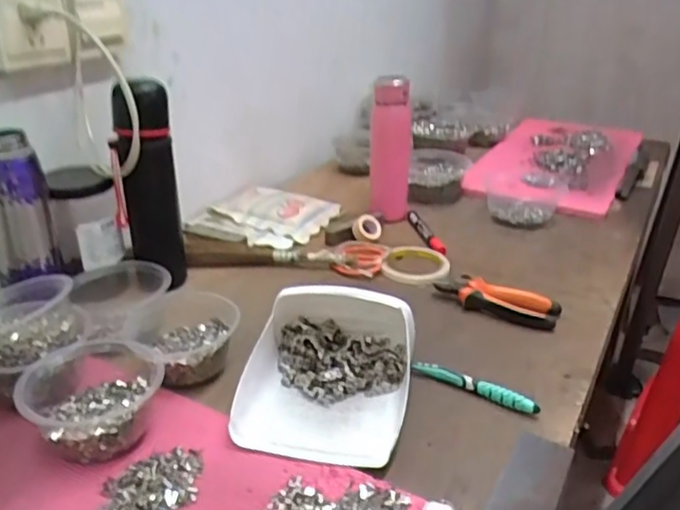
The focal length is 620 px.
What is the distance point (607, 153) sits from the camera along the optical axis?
1.339 meters

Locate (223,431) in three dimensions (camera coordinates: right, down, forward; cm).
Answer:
(-10.3, 15.6, 54.8)

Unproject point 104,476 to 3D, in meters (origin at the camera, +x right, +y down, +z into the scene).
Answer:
(-0.190, 0.179, 0.503)

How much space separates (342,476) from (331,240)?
1.519ft

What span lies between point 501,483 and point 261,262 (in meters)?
0.465

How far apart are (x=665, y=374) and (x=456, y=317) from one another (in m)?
0.869

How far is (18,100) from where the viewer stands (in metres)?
0.696

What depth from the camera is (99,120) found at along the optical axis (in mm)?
741

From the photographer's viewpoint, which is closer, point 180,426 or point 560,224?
point 180,426

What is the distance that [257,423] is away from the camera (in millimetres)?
556

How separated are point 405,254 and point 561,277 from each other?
0.213m

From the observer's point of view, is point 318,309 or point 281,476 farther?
point 318,309

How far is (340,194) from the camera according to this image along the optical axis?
1.103m

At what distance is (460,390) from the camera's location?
2.058 feet

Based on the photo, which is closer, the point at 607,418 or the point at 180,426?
the point at 180,426

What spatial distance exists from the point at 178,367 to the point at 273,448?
0.131 metres

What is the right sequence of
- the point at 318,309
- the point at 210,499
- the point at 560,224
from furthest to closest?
the point at 560,224 > the point at 318,309 > the point at 210,499

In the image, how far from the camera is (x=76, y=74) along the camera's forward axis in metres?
0.737

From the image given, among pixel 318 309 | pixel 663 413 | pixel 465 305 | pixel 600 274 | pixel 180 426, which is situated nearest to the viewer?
pixel 180 426

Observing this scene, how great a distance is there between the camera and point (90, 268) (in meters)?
0.740

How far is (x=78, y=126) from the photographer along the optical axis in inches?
29.06

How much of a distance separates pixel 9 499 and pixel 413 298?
0.495 m

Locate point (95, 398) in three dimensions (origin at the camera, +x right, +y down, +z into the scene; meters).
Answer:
(-0.222, 0.131, 0.566)
